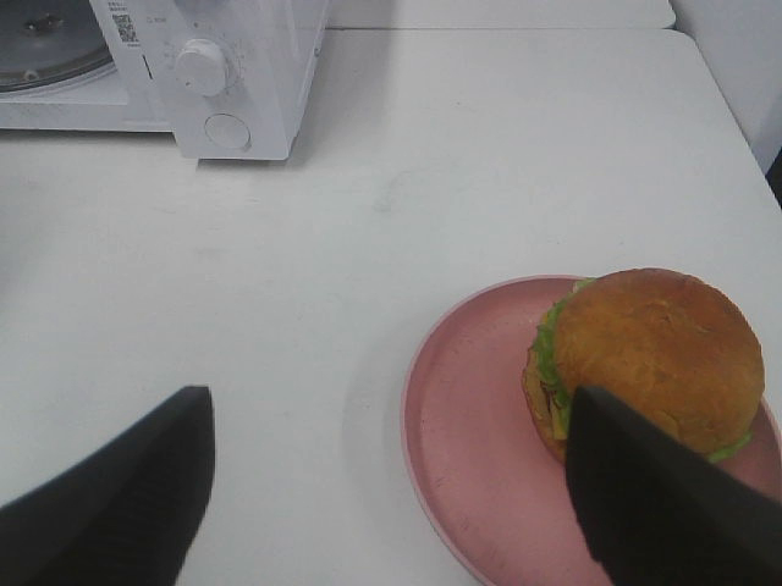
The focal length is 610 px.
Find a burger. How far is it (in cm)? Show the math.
Location: (648, 359)
Edge pixels: (527, 363), (763, 366)
Size in the image = sqrt((763 - 527)**2 + (366 - 363)**2) = 236 px
Physical size ~ 12.4 cm
Depth = focal length * physical size / size in the image = 610 * 12.4 / 236 = 32.1 cm
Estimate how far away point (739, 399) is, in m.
0.282
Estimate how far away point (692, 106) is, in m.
0.586
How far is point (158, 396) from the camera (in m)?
0.399
